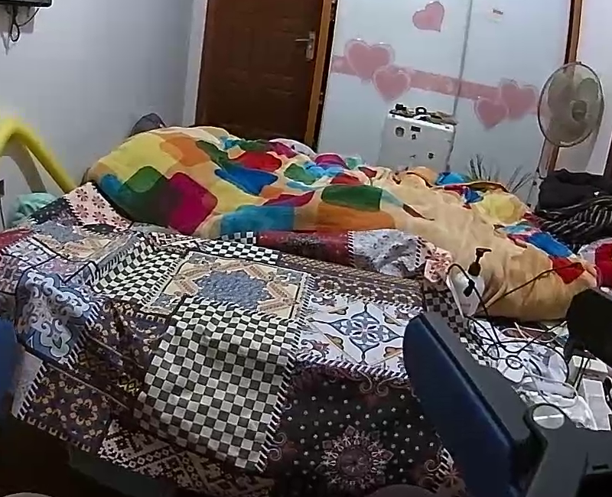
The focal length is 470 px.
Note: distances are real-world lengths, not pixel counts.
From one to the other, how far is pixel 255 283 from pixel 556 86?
1.908 meters

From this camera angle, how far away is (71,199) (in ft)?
3.369

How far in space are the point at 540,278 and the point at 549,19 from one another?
2081mm

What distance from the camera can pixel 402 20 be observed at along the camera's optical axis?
7.844 feet

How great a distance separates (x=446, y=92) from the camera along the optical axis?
252.5 centimetres

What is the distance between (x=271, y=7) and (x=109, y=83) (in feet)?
4.721

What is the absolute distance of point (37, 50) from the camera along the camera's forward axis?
4.831ft

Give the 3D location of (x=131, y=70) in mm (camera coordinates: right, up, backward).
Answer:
(-945, 980, -2332)

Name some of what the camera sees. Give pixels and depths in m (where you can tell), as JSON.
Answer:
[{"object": "colourful blanket", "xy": [284, 187]}, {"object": "patchwork bedspread", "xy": [209, 326], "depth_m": 0.696}]

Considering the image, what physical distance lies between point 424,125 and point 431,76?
1.491 ft

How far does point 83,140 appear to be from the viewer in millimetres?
2009

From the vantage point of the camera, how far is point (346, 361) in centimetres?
67.9

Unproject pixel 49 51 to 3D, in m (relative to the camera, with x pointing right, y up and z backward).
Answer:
(-1.014, 0.784, -1.558)

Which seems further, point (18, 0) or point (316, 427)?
point (18, 0)

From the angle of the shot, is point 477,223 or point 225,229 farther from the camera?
point 477,223

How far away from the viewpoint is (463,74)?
2.478 m

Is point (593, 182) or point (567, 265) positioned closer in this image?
point (567, 265)

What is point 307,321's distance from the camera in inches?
29.99
